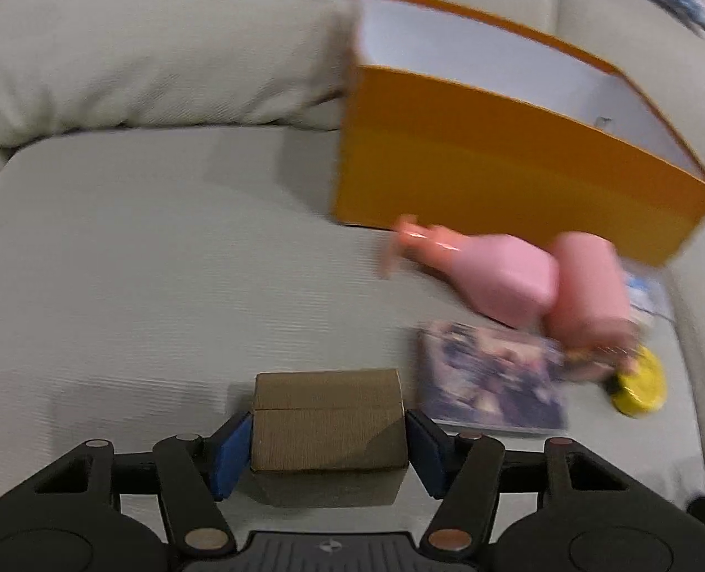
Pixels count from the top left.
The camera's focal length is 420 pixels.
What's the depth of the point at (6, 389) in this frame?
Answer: 18.0 cm.
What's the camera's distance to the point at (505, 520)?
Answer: 17.9 cm.
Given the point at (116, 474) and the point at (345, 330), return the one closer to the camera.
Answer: The point at (116, 474).
